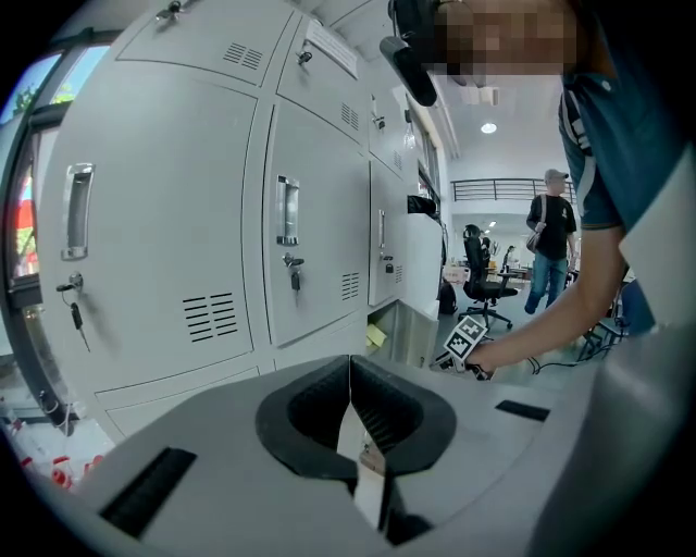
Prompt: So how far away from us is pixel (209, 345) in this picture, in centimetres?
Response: Approximately 18.3 centimetres

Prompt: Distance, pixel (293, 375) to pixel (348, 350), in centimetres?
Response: Approximately 39.4 centimetres

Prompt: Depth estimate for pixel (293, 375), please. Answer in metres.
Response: Approximately 0.077 metres

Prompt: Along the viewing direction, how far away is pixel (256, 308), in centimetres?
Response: Approximately 23.9 centimetres

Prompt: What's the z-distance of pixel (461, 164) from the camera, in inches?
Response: Approximately 192.4 inches

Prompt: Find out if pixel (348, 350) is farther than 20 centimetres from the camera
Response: Yes

